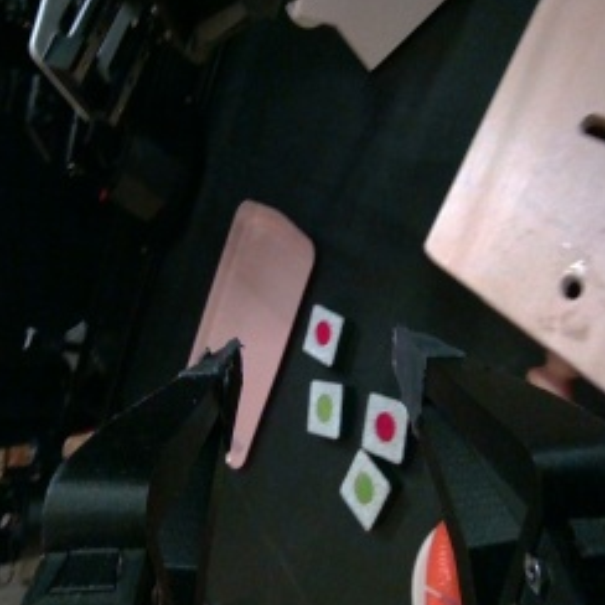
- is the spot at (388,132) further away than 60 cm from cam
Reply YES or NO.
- NO.
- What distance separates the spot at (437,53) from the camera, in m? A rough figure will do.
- Maybe 0.34 m.
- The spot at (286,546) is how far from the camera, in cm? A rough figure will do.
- 37 cm from the camera.
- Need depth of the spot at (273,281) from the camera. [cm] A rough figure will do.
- It's about 43 cm away.
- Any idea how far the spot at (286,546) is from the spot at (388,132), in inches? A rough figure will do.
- 12 in or so.
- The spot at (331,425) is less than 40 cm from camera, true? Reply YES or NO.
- YES.
